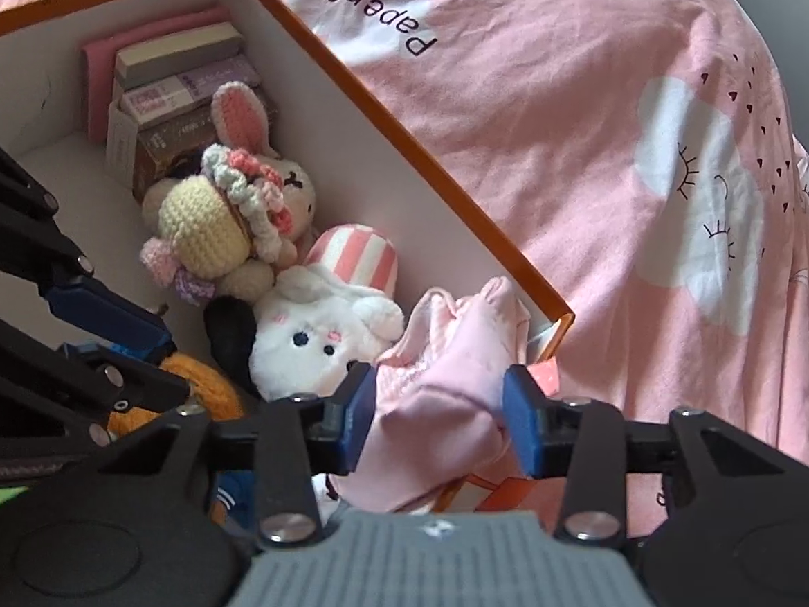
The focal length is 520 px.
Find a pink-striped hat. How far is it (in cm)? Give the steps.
Position in the image: (356, 254)
Edge pixels: (318, 238), (397, 271)
Size in pixels = √((397 - 318)² + (271 - 238)²) = 86 px
Actual size ≈ 4.6 cm
Distance from the camera = focal length · actual size / size in pixels = 520 · 4.6 / 86 = 27.8 cm
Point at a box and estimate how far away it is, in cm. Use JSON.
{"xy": [371, 173], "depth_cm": 28.4}
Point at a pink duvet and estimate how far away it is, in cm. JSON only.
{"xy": [587, 80], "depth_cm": 39.1}
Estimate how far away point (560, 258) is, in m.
0.36
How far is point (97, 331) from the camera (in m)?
0.16
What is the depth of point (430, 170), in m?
0.26
